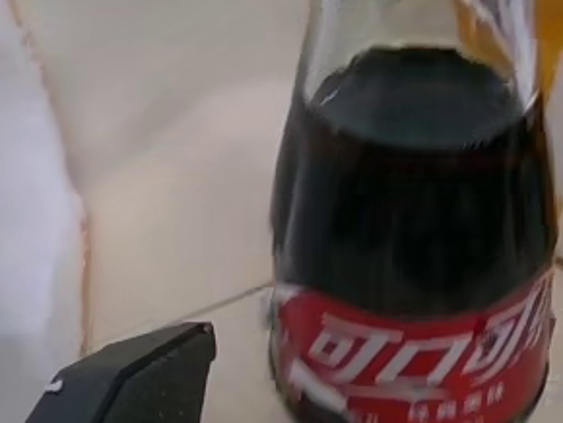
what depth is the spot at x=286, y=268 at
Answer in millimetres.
135 mm

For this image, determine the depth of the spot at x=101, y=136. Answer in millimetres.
332 mm

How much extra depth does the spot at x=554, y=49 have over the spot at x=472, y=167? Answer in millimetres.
97 mm

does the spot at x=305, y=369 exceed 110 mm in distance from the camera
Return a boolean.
true

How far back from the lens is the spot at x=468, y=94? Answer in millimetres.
113 mm

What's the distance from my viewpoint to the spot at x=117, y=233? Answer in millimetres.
291 mm

